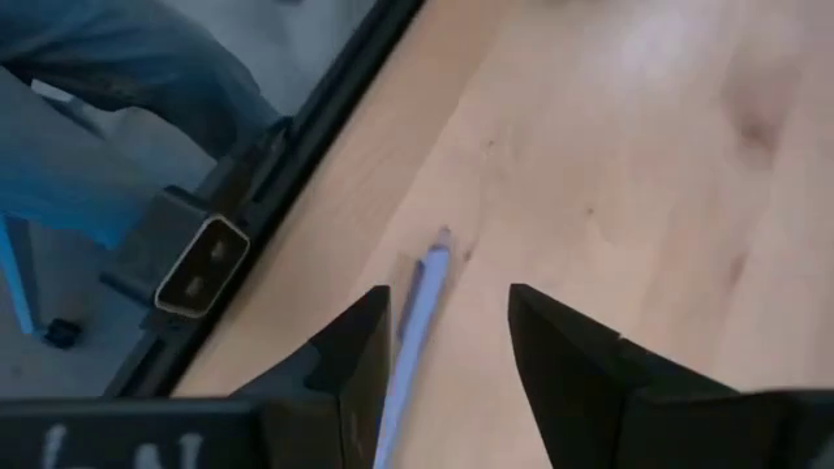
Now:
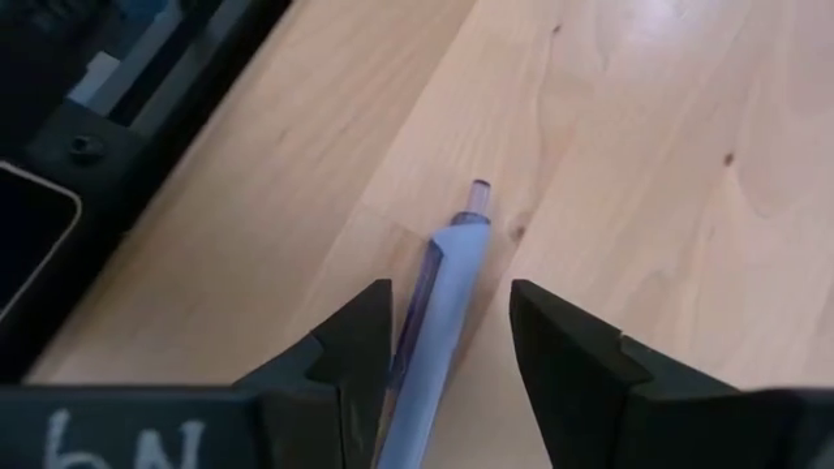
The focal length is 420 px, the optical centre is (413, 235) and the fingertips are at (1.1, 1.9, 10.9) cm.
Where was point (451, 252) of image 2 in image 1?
[428, 266]
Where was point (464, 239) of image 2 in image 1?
[436, 260]
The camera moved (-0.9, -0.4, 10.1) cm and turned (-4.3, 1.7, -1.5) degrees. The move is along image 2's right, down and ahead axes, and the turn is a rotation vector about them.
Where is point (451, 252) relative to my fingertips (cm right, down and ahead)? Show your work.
Match in image 1: (428, 266)
Lens distortion: small
Without the rotation = (428, 266) rotated by (4.3, -1.7, 1.5) degrees = (415, 235)
Shift in x = 415 - 451 = -36 px
Pixels from centre = 415 - 413 = 2 px
Depth = (focal length * move right - pixels from centre * move ahead) / shift = (420 * (-0.9) - 2 * 10.1) / (-36) = (-378 - 20.2) / (-36) = -398.2 / (-36) = 11.1 cm
Right of the camera = (x - centre x) * depth / focal length = (451 - 413) * 11.1 / 420 = 1.0 cm
Down from the camera = (y - centre y) * depth / focal length = (252 - 235) * 11.1 / 420 = 0.4 cm
Offset = (right, down, depth) - fingertips = (1.0, 0.4, 11.1) - (1.1, 1.9, 10.9) = (-0.1, -1.5, 0.2) cm
Between the fingers? maybe
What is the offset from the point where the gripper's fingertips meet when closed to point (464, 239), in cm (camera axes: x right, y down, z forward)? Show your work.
Match in image 1: (436, 260)
Lens distortion: small
Without the rotation = (436, 260) rotated by (4.3, -1.7, 1.5) degrees = (423, 229)
Shift in x = 423 - 464 = -41 px
Pixels from centre = 423 - 413 = 10 px
Depth = (focal length * move right - pixels from centre * move ahead) / shift = (420 * (-0.9) - 10 * 10.1) / (-41) = (-378 - 101) / (-41) = -479 / (-41) = 11.7 cm
Right of the camera = (x - centre x) * depth / focal length = (464 - 413) * 11.7 / 420 = 1.4 cm
Down from the camera = (y - centre y) * depth / focal length = (239 - 235) * 11.7 / 420 = 0.1 cm
Offset = (right, down, depth) - fingertips = (1.4, 0.1, 11.7) - (1.1, 1.9, 10.9) = (0.3, -1.8, 0.8) cm
Between the fingers? maybe
